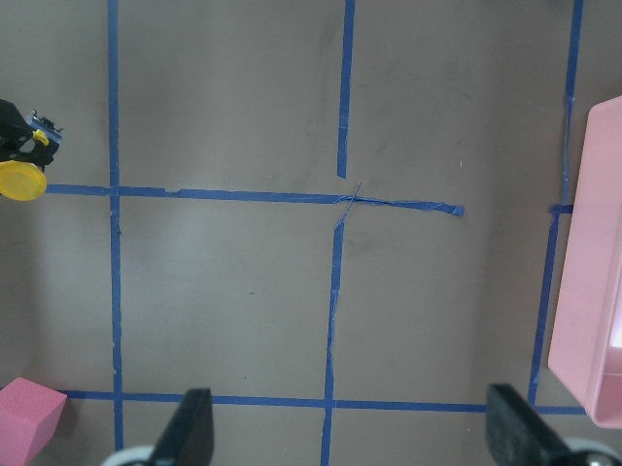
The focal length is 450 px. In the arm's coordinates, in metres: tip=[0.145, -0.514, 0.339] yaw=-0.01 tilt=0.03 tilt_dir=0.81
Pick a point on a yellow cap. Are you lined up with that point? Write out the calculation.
Yellow cap: pixel (22, 179)
Going straight down, the gripper lands at: (321, 261)
Offset right in the image ≈ -0.235 m
Offset up in the image ≈ 0.091 m
Image right, in the arm's axes = (cos(yaw), sin(yaw)) = (cos(-0.01), sin(-0.01)) = (1.000, -0.010)
Image up, in the arm's axes = (-sin(yaw), cos(yaw)) = (0.010, 1.000)
Move = offset right × image right + offset up × image up = -0.235 × (1.000, -0.010) + 0.091 × (0.010, 1.000) = (-0.234, 0.093) m
Goal = tip + move = (0.145, -0.514) + (-0.234, 0.093) = (-0.089, -0.421) m
Length of the move = √((-0.234)² + 0.093²) = 0.252 m
Lined up (within 0.02 m)? 0.252 ≥ 0.02, so no
